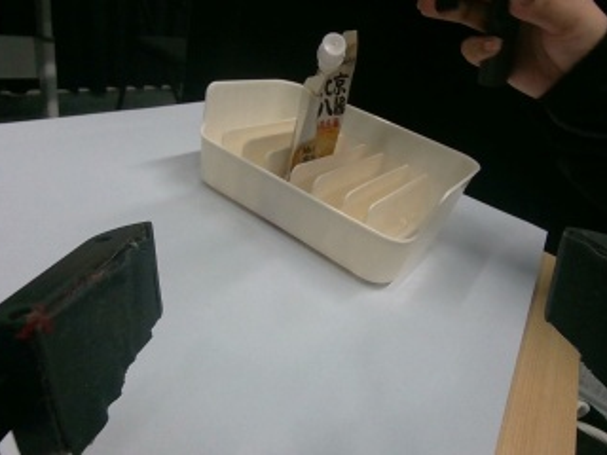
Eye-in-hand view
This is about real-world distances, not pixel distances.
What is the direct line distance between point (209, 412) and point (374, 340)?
12.1 centimetres.

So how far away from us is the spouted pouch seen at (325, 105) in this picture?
34.2 centimetres.

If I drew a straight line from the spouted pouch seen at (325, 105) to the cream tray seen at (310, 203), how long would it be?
8.6 centimetres.

